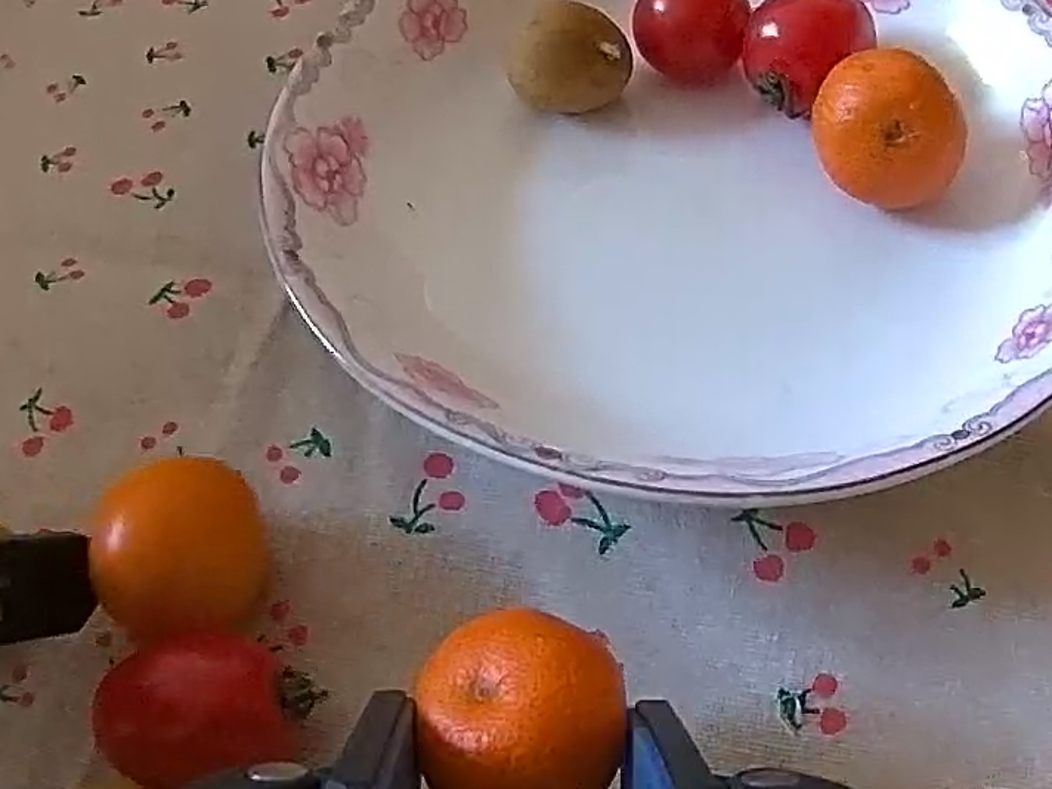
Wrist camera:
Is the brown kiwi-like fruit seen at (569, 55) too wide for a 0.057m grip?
No.
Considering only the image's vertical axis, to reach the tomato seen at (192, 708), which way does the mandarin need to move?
Down.
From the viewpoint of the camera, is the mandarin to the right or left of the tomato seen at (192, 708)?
Right.
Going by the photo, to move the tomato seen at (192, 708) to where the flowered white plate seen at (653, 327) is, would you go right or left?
Right.
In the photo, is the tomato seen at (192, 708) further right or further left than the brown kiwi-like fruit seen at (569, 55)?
Left.
